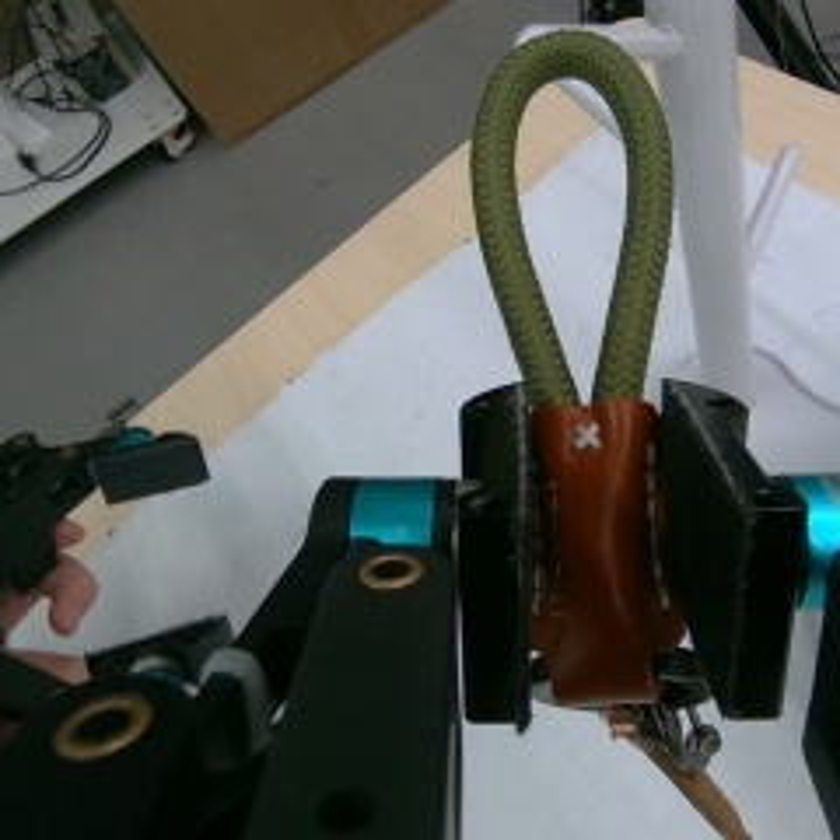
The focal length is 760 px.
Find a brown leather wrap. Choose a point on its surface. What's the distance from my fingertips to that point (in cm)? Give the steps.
Where the fingertips would meet: pixel (577, 463), depth ≈ 11.2 cm
Brown leather wrap: pixel (607, 621), depth ≈ 9.7 cm
Ahead = object depth - fingertip depth = 9.7 - 11.2 = -1.5 cm
Right of the fingertips ≈ 0.3 cm
Down from the fingertips ≈ 1.9 cm
Straight-line distance = sqrt(ahead^2 + right^2 + down^2) = sqrt((-1.5)^2 + 0.3^2 + 1.9^2) = 2.4 cm
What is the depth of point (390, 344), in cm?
41.3
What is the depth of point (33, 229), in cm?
171.0
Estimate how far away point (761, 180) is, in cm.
39.8
